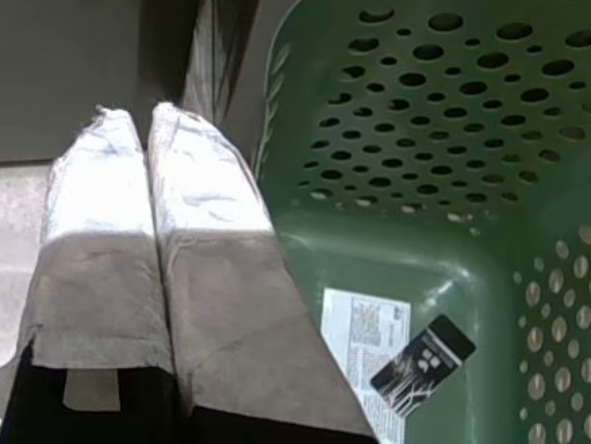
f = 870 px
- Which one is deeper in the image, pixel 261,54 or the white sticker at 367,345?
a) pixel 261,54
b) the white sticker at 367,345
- b)
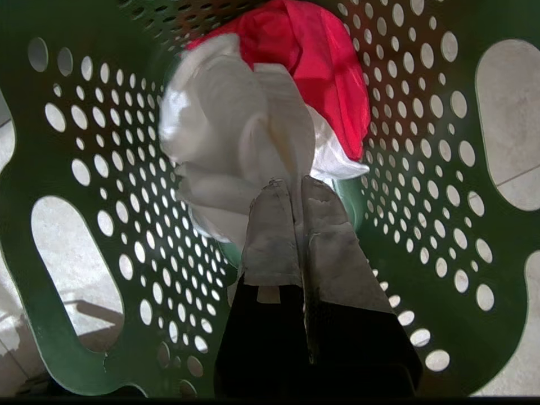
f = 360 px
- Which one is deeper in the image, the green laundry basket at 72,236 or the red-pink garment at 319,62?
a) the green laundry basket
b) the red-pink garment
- a)
